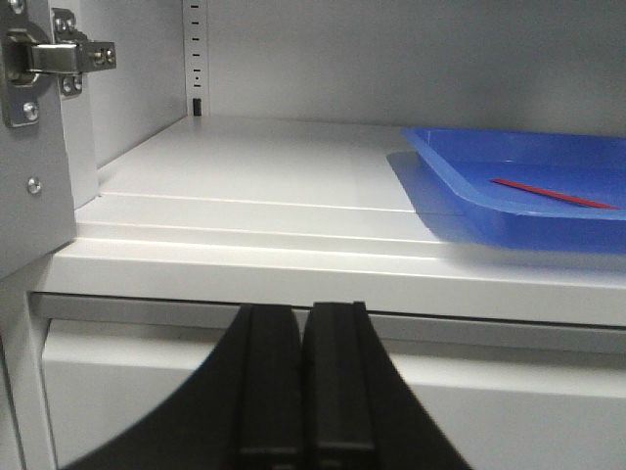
1. Depth estimate for the point at (391, 309), please. (in millimeters) Tell me briefly.
The scene depth at the point at (391, 309) is 264 mm.
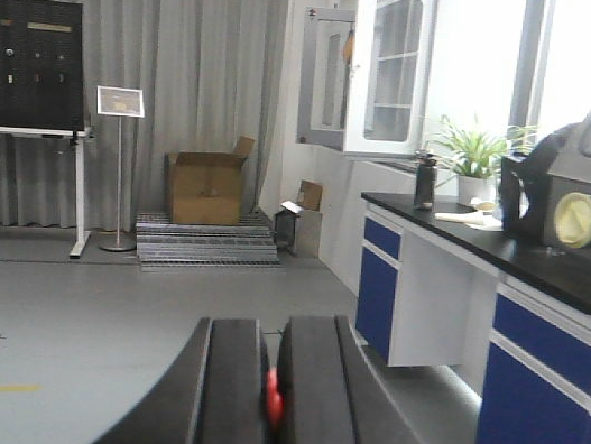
2. Depth estimate for the point at (239, 351), please. (in millimeters) Tell me briefly.
The scene depth at the point at (239, 351) is 109 mm.
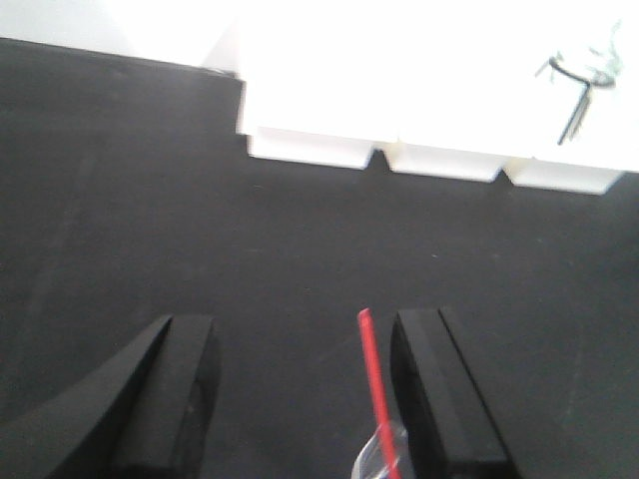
3. Depth estimate for the point at (352, 220), please. (in millimeters) Tell me briefly.
The scene depth at the point at (352, 220) is 497 mm.
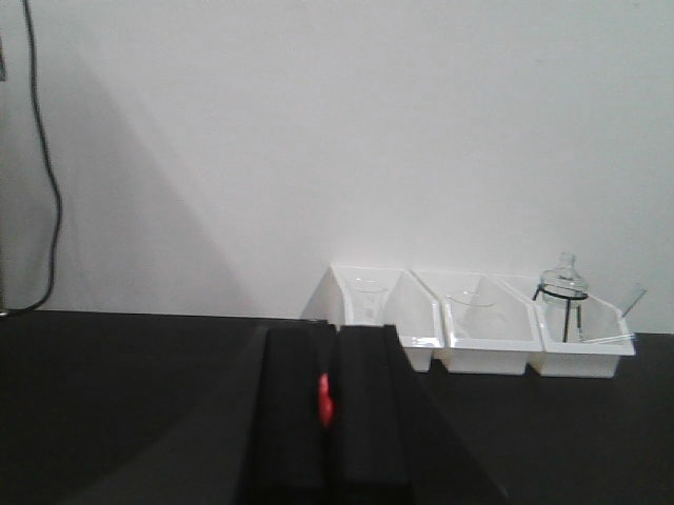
4. Depth estimate for the point at (265, 410), please. (in millimeters) Tell me briefly.
The scene depth at the point at (265, 410) is 91 mm.
